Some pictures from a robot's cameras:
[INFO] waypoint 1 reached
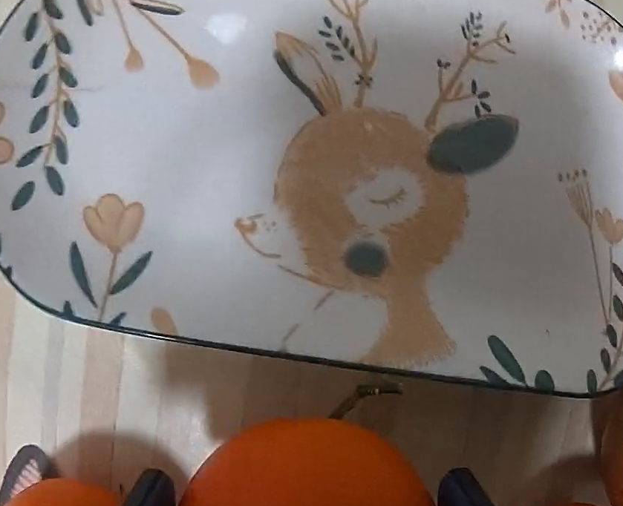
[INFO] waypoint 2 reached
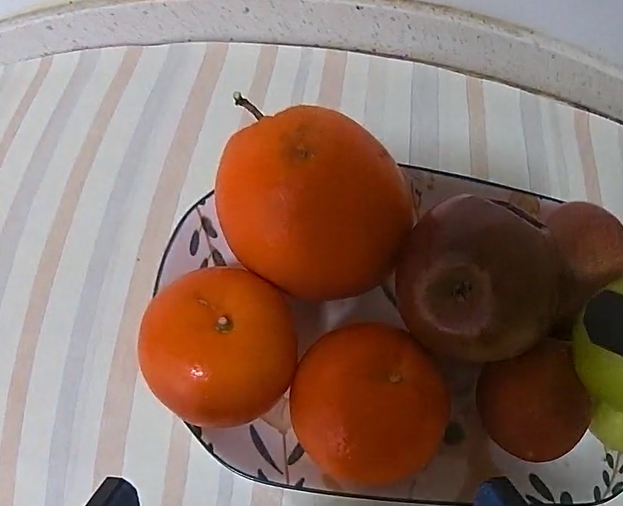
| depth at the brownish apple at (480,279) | 14.6 cm. |
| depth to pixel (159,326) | 15.7 cm. |
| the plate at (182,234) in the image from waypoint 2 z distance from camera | 21.0 cm. |
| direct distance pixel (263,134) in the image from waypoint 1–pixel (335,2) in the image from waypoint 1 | 6.3 cm. |
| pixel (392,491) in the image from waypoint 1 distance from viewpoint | 9.2 cm. |
